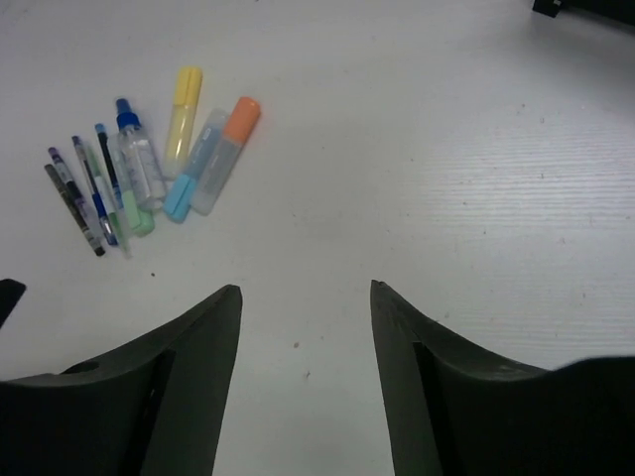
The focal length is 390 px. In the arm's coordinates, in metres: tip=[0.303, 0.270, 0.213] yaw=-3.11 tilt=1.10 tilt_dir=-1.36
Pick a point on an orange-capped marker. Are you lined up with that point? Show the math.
Orange-capped marker: at (227, 149)
Spot straight below the gripper: (389, 305)
Offset right in the picture ≈ -0.150 m
Offset up in the picture ≈ 0.156 m
Picture right, in the arm's axes = (cos(yaw), sin(yaw)) = (cos(-3.11), sin(-3.11)) = (-1.000, -0.032)
Picture up, in the arm's axes = (-sin(yaw), cos(yaw)) = (0.032, -1.000)
Move = offset right × picture right + offset up × picture up = -0.150 × (-1.000, -0.032) + 0.156 × (0.032, -1.000) = (0.155, -0.151) m
Target = tip + move = (0.303, 0.270) + (0.155, -0.151) = (0.458, 0.119) m
Length of the move = √(0.155² + (-0.151)²) = 0.216 m
Lined up (within 0.02 m)? 0.216 ≥ 0.02, so no
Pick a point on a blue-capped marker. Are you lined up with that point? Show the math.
Blue-capped marker: at (193, 168)
Spot straight below the gripper: (389, 305)
Offset right in the picture ≈ -0.181 m
Offset up in the picture ≈ 0.137 m
Picture right, in the arm's axes = (cos(yaw), sin(yaw)) = (cos(-3.11), sin(-3.11)) = (-1.000, -0.032)
Picture up, in the arm's axes = (-sin(yaw), cos(yaw)) = (0.032, -1.000)
Move = offset right × picture right + offset up × picture up = -0.181 × (-1.000, -0.032) + 0.137 × (0.032, -1.000) = (0.185, -0.131) m
Target = tip + move = (0.303, 0.270) + (0.185, -0.131) = (0.488, 0.139) m
Length of the move = √(0.185² + (-0.131)²) = 0.227 m
Lined up (within 0.02 m)? 0.227 ≥ 0.02, so no
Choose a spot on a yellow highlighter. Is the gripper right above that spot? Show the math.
Yellow highlighter: at (182, 119)
Spot straight below the gripper: (389, 305)
Offset right in the picture ≈ -0.197 m
Offset up in the picture ≈ 0.191 m
Picture right, in the arm's axes = (cos(yaw), sin(yaw)) = (cos(-3.11), sin(-3.11)) = (-1.000, -0.032)
Picture up, in the arm's axes = (-sin(yaw), cos(yaw)) = (0.032, -1.000)
Move = offset right × picture right + offset up × picture up = -0.197 × (-1.000, -0.032) + 0.191 × (0.032, -1.000) = (0.203, -0.185) m
Target = tip + move = (0.303, 0.270) + (0.203, -0.185) = (0.506, 0.085) m
Length of the move = √(0.203² + (-0.185)²) = 0.275 m
Lined up (within 0.02 m)? 0.275 ≥ 0.02, so no
